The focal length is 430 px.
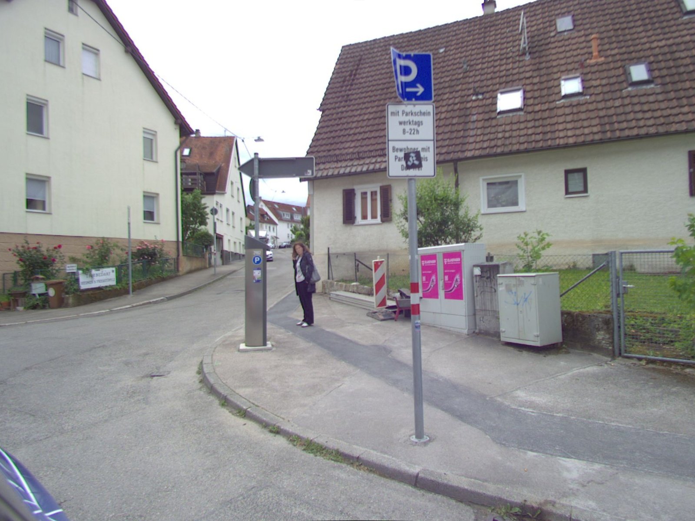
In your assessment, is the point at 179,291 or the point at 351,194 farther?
the point at 179,291

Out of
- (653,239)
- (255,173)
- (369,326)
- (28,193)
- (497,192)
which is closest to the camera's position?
(255,173)

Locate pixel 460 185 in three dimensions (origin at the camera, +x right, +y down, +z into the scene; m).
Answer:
(3.38, -2.18, 12.75)

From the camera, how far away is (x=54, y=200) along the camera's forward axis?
18.1 m

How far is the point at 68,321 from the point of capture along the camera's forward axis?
12246mm

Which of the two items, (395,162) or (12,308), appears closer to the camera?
(395,162)

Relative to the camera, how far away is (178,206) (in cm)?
2302

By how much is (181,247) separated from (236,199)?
2229 cm

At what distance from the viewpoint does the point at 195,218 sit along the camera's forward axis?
28816 millimetres

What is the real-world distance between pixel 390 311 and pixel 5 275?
1536 cm

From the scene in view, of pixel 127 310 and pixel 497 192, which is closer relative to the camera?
pixel 497 192

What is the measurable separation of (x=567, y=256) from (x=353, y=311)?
6.00m

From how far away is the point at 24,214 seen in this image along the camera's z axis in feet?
56.2

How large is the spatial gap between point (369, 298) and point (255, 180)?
198 inches

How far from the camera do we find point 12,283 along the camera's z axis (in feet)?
53.5

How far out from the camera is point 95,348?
813cm

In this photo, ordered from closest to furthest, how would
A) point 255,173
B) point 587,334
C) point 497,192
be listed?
1. point 587,334
2. point 255,173
3. point 497,192

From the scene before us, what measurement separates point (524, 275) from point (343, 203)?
8.83 m

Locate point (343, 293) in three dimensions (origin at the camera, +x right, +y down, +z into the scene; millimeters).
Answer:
(-110, 948, 12967)

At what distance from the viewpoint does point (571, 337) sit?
20.7 feet

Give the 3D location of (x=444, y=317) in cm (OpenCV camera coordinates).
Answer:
(178, 101, 788)

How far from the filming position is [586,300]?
787 centimetres

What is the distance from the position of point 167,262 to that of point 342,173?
1152 cm
